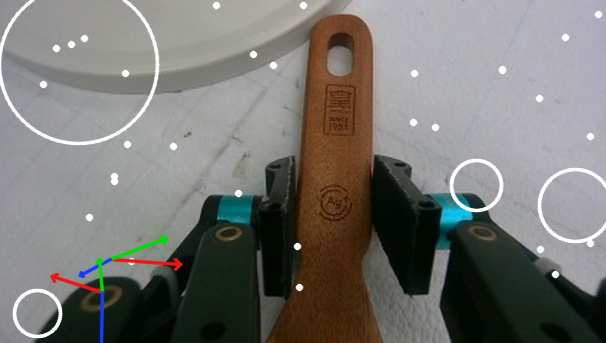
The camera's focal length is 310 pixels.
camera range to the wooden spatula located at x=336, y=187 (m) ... 0.087
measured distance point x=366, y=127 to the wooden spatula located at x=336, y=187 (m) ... 0.021
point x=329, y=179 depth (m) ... 0.088
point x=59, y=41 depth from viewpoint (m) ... 0.118
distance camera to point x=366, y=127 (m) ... 0.094
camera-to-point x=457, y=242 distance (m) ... 0.065
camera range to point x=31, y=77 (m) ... 0.126
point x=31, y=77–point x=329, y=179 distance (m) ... 0.131
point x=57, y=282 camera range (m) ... 0.103
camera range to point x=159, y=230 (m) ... 0.107
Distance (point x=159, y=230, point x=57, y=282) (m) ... 0.036
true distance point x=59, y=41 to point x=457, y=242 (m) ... 0.151
